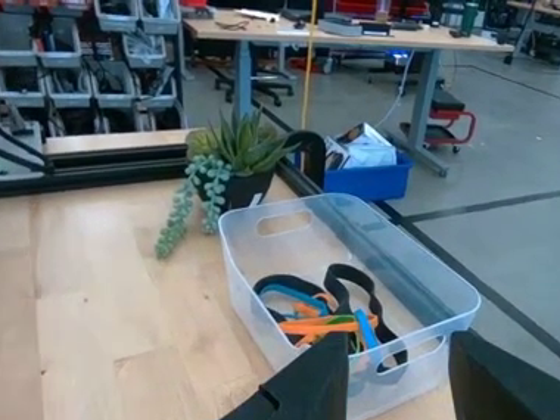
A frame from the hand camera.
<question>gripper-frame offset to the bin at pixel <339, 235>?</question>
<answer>Go 2.3 cm left, 9.0 cm down and 39.1 cm forward.</answer>
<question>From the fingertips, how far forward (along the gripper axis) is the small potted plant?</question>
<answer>42.8 cm more.</answer>
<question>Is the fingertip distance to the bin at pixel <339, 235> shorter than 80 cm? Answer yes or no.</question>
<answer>Yes.</answer>
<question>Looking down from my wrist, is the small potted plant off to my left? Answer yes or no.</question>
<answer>Yes.</answer>
